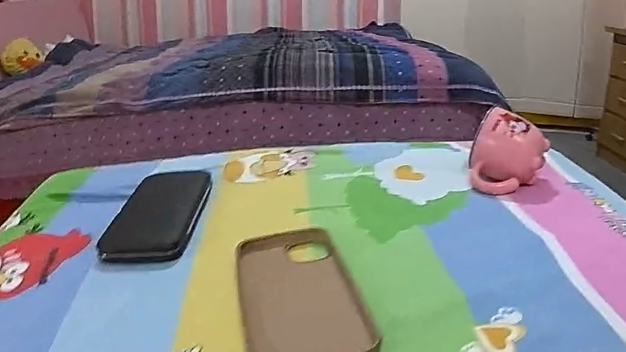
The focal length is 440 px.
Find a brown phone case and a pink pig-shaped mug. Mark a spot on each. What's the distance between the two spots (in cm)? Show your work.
Brown phone case: at (305, 303), depth: about 28.8 cm
Pink pig-shaped mug: at (509, 142), depth: about 44.2 cm
Gap across the image: about 23.6 cm
Depth gap = 44.2 - 28.8 = 15.4 cm
Distance = sqrt(gap across the image^2 + depth gap^2) = sqrt(23.6^2 + 15.4^2) = 28.2 cm
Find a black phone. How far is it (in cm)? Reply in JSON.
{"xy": [158, 224], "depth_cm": 35.2}
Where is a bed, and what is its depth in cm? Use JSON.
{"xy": [204, 102], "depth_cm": 108.2}
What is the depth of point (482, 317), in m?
0.282
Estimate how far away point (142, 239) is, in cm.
33.1
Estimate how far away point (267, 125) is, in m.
1.132
